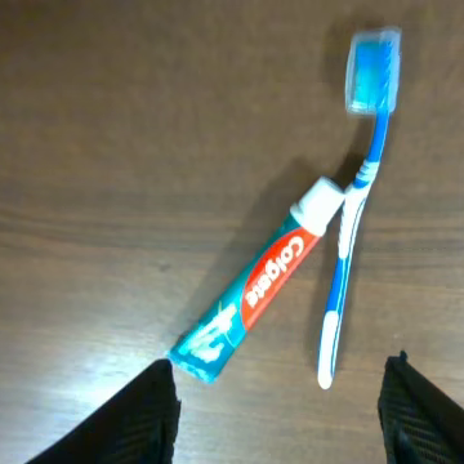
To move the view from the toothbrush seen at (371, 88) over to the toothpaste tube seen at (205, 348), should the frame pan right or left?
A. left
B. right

A

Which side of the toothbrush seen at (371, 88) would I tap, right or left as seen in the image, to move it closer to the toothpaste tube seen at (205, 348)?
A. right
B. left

A

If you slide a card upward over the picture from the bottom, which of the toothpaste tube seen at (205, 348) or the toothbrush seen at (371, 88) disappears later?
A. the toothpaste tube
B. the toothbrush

B

